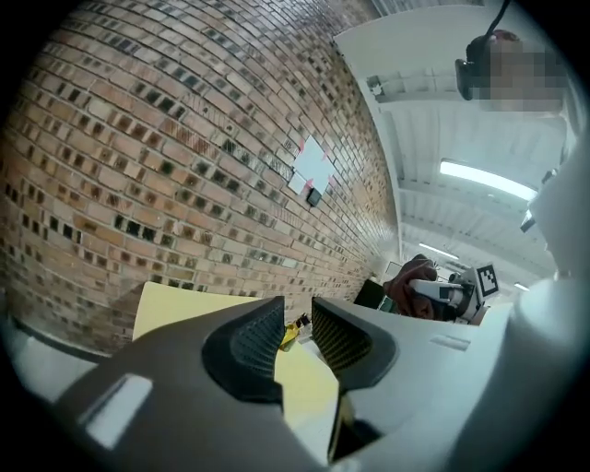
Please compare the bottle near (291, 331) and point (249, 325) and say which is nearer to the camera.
point (249, 325)

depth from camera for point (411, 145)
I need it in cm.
139.7 cm

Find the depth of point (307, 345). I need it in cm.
146.1 cm

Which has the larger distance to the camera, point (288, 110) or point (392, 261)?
point (392, 261)

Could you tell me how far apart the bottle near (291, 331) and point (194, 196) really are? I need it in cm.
60.5 cm

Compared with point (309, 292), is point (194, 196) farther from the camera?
nope

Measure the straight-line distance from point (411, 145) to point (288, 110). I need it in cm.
192.0 cm

